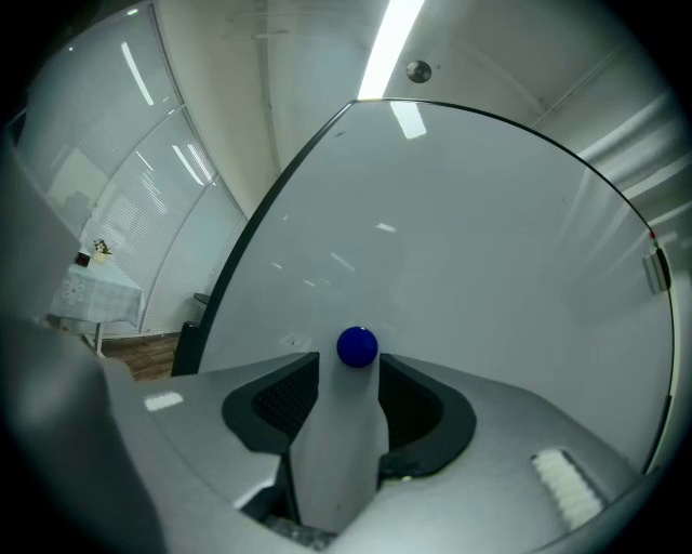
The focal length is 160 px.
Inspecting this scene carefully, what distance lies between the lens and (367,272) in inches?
5.34

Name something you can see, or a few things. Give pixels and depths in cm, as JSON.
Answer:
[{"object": "magnet", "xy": [357, 346], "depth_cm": 11.1}]

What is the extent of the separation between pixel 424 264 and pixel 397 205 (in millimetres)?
69

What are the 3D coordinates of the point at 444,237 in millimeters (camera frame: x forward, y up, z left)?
(132, 33, -87)

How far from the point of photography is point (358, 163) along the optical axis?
0.623 feet

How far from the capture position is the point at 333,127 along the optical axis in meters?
0.250

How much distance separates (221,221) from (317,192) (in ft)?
9.599

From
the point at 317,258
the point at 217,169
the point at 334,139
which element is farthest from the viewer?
the point at 217,169

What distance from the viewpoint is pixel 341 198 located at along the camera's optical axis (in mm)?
171

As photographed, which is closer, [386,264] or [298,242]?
[386,264]

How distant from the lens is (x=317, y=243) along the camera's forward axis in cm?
15.6

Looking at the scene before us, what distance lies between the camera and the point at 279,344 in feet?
0.421

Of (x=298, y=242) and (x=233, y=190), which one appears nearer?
(x=298, y=242)

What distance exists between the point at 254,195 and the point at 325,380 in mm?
3423

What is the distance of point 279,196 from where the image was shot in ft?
0.643

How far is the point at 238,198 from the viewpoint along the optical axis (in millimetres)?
2305

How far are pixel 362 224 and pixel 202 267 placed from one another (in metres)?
3.009

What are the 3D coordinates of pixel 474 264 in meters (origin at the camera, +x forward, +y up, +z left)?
(0.119, 0.008, -0.107)
